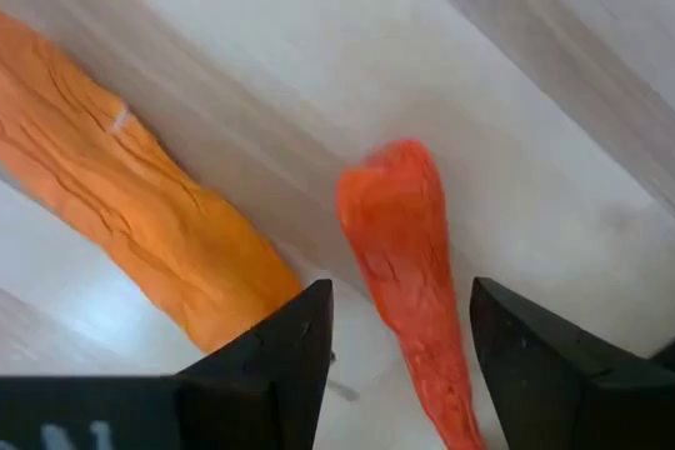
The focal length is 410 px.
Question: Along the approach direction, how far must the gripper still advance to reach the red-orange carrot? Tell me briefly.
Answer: 1.4 cm.

